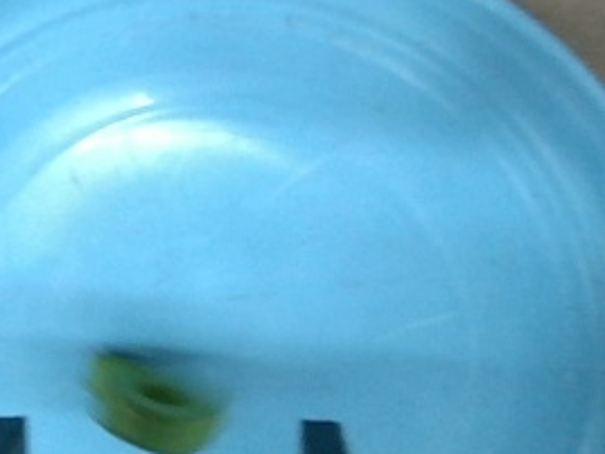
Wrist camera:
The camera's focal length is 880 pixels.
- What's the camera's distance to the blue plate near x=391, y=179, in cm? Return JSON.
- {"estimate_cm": 19.2}
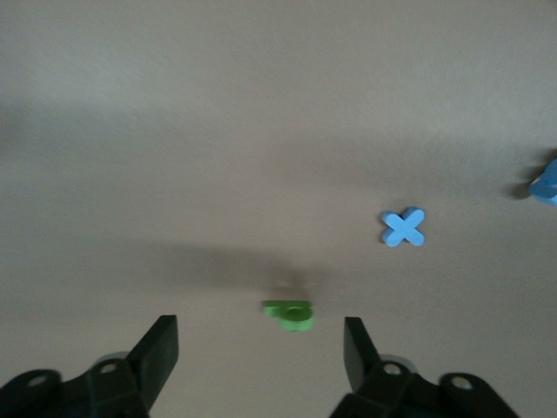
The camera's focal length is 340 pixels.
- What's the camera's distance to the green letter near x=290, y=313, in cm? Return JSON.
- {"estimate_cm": 22.4}
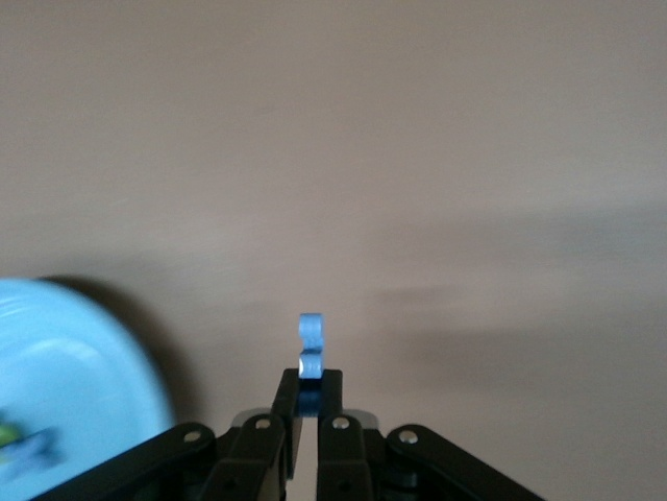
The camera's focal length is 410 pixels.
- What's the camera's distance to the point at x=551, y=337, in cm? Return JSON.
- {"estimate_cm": 23.1}
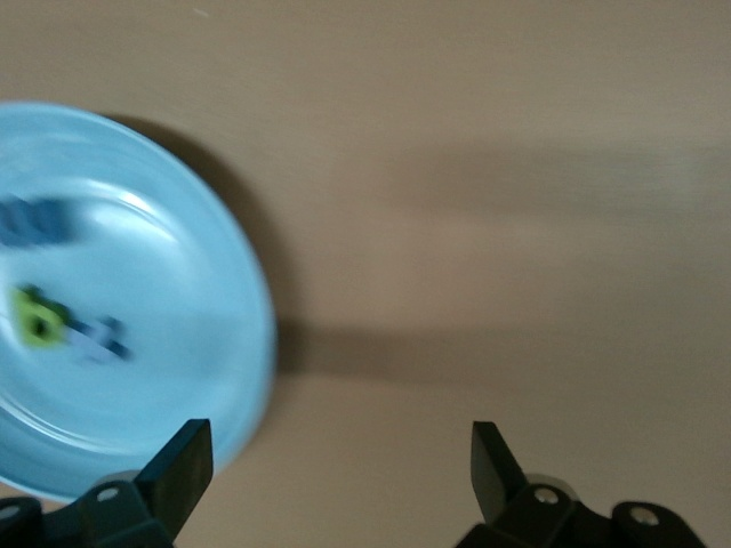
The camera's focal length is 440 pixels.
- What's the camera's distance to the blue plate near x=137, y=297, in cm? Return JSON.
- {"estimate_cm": 22.7}
